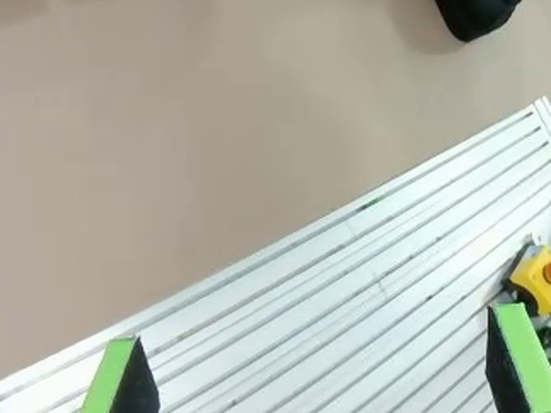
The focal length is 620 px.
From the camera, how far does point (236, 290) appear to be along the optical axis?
0.696 metres

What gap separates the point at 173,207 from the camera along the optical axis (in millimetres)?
538

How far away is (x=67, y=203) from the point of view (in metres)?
0.495

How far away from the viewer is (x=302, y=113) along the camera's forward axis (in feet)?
2.053

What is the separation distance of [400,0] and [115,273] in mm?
486

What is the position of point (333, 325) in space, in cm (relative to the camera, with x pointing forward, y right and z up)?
(73.8, 6.9, -14.3)

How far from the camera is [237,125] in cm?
58.8

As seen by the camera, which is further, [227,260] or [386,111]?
[386,111]

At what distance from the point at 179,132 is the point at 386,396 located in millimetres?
423

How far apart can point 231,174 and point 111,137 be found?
11.5 cm

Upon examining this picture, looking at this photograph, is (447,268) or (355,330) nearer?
(355,330)

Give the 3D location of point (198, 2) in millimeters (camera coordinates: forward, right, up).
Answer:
(602, -79, 205)

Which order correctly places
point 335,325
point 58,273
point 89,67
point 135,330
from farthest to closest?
1. point 335,325
2. point 135,330
3. point 89,67
4. point 58,273

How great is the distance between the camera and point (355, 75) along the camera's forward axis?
671 mm

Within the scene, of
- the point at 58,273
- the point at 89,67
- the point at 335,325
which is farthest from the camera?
the point at 335,325

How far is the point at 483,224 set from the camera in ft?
2.920

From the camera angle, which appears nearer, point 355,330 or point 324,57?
point 324,57

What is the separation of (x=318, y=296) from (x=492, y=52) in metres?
0.406

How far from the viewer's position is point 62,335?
0.467m

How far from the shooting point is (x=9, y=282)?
0.459m

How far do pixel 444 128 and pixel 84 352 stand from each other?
1.563 ft

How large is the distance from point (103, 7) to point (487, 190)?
2.063 ft

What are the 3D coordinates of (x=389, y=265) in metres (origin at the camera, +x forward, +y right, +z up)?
(0.796, 0.148, -0.078)
